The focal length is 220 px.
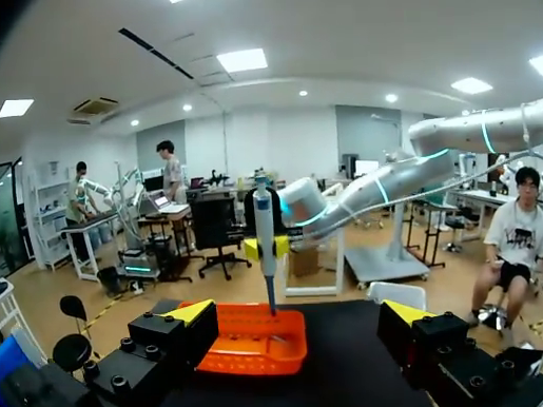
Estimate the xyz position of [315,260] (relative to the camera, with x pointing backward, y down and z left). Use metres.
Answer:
(-2.194, 0.585, -0.447)

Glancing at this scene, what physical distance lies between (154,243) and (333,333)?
2426 mm

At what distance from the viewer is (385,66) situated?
2.575 metres

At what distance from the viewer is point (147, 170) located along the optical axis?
552.7cm

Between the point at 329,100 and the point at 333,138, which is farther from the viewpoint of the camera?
the point at 333,138

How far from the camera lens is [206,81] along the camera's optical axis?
319.7 centimetres

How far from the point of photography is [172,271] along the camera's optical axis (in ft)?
7.959

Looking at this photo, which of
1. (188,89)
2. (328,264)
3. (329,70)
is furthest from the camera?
(188,89)

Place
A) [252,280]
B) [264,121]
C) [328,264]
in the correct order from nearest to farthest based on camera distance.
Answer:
[252,280] → [328,264] → [264,121]

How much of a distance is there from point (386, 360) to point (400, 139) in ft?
7.443

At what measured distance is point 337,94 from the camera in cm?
398.1

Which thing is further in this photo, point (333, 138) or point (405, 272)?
point (333, 138)

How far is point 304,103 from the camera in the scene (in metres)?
4.796

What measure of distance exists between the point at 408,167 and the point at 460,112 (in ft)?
18.772

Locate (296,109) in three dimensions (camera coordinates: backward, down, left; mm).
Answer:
(-4921, -2230, -547)

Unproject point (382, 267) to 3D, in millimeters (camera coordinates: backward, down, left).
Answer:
(-1992, 636, -1108)

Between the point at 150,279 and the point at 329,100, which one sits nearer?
the point at 150,279

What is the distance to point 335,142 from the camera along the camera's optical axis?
501.8 centimetres

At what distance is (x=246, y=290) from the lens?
2.036 meters

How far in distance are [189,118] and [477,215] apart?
663.1cm

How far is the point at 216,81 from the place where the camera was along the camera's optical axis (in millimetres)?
3271

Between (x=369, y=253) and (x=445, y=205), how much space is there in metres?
1.059

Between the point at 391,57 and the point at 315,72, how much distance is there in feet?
4.145
